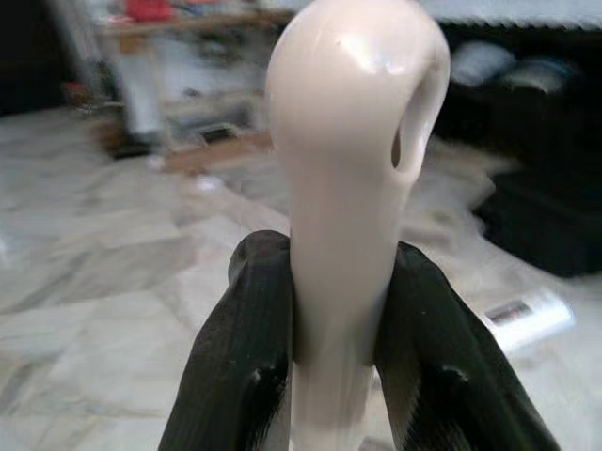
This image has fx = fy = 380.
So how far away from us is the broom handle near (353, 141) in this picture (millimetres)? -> 58 mm
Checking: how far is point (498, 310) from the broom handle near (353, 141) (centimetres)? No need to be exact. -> 114 cm
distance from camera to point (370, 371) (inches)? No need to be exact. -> 4 in
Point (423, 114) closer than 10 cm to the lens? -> yes
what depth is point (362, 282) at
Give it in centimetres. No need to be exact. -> 7 cm
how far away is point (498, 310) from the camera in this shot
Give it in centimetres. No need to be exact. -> 104 cm
